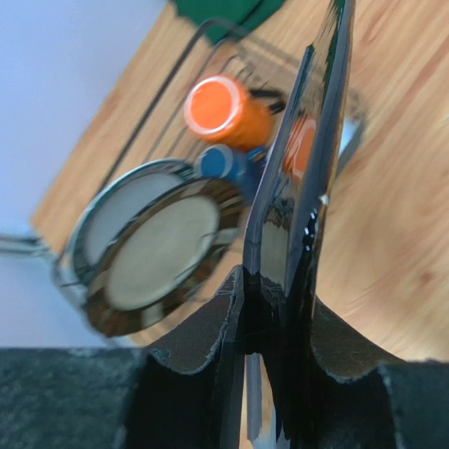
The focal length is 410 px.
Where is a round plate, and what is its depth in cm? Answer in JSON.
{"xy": [161, 256], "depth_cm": 47.2}
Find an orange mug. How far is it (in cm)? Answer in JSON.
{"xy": [228, 117], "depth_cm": 47.9}
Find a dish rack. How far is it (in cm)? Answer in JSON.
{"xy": [245, 58], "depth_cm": 60.7}
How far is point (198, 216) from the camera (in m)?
0.477
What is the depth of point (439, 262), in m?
0.475
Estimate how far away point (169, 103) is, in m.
0.649
